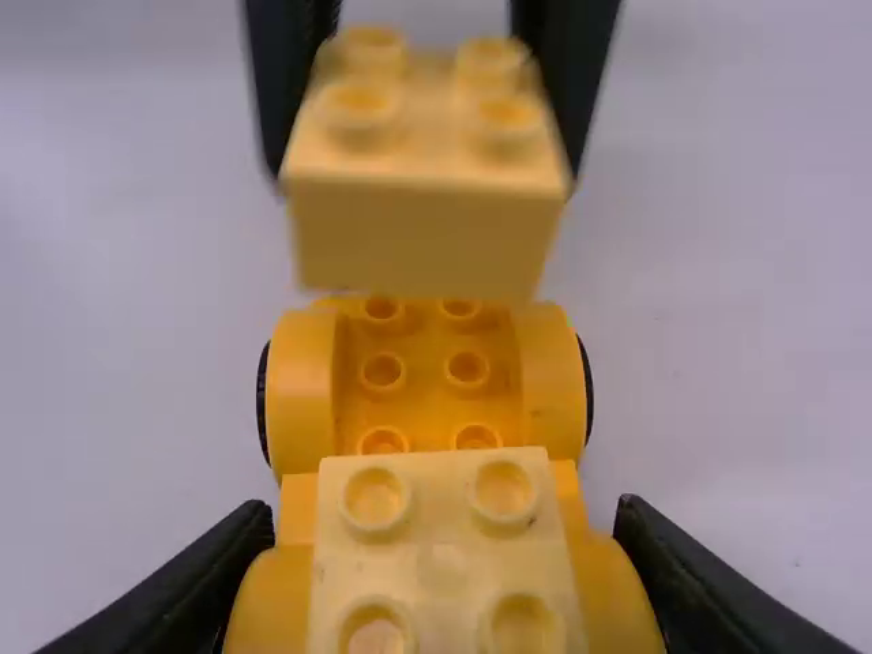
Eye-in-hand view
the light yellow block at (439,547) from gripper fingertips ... 3.0 centimetres
